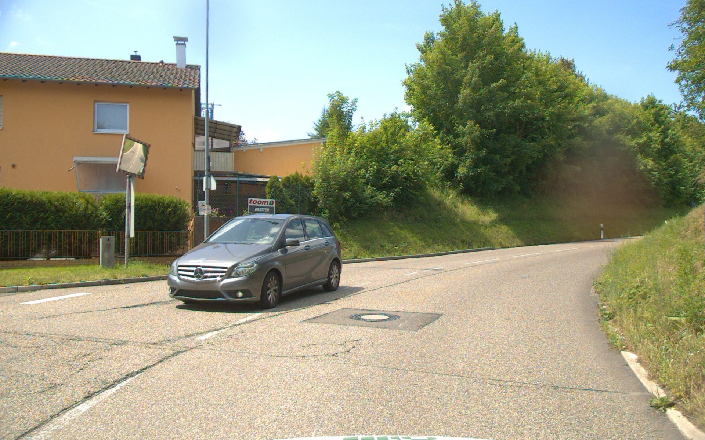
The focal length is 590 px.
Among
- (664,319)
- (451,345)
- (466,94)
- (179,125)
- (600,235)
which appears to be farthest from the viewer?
(600,235)

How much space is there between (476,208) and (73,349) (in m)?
30.0

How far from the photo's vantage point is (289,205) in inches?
872

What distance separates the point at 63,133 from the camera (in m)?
23.8

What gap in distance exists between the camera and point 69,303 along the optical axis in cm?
1037

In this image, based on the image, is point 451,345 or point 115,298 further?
point 115,298

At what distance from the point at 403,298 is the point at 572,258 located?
11944mm

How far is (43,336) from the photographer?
7191 millimetres

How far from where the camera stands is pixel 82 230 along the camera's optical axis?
16732 mm

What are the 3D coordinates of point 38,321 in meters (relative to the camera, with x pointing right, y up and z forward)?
(-4.45, -1.40, 8.26)

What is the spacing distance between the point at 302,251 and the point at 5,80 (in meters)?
18.0

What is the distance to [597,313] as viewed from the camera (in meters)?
9.13

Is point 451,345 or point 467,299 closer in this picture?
point 451,345

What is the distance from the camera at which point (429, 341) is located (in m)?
7.22

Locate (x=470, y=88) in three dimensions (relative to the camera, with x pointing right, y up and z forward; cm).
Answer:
(633, 693, 3355)

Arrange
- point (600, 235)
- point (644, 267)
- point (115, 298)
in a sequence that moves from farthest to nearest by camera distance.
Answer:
point (600, 235), point (115, 298), point (644, 267)

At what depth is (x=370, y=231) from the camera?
2469 cm

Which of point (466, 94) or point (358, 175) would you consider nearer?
point (358, 175)

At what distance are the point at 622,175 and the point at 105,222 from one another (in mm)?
48829

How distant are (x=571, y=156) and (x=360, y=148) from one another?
2716 cm

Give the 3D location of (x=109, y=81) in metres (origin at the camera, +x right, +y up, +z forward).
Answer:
(-9.97, 5.15, 23.77)

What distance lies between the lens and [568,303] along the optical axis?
10.2 m

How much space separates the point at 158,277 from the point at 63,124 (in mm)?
13094
